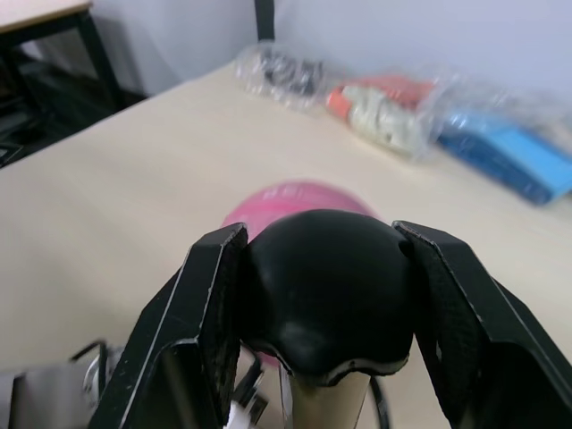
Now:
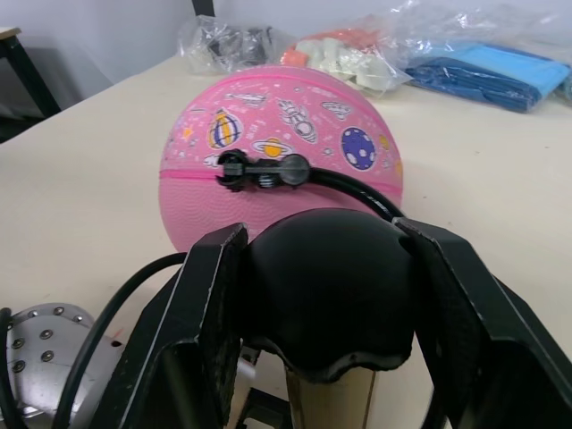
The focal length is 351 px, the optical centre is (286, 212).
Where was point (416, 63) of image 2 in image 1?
[450, 133]
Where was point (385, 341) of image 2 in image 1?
on the gripper
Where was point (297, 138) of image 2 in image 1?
hidden
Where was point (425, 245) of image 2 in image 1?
on the gripper
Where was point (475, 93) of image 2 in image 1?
[498, 176]
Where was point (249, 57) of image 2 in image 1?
[299, 88]
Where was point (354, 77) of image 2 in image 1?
[390, 136]
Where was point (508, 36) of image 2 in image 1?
[544, 122]
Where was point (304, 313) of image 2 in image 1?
on the gripper
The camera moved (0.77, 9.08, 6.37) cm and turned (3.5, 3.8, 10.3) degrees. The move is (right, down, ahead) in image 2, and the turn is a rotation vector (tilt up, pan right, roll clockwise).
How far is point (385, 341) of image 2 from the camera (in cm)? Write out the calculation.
Same point in image 1: it moves with the camera, so can't triangulate
Estimated depth ≈ 6.7 cm
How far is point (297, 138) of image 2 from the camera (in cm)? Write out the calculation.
Same point in image 1: hidden, so can't triangulate
Estimated depth ≈ 19.0 cm
